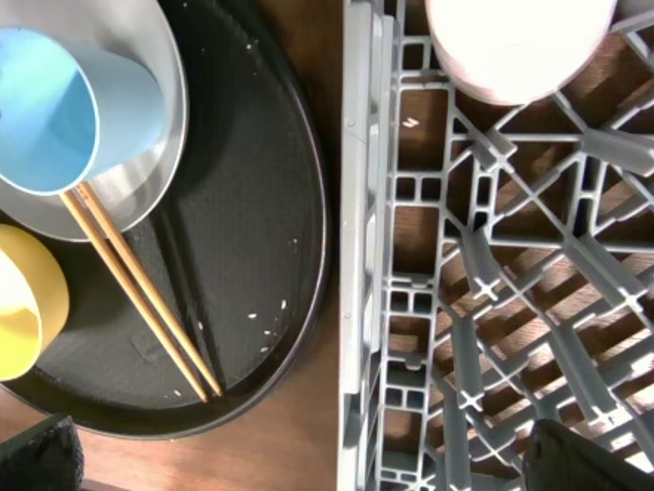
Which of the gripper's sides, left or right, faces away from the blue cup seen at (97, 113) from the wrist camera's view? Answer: right
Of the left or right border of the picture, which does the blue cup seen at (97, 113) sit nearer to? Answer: left
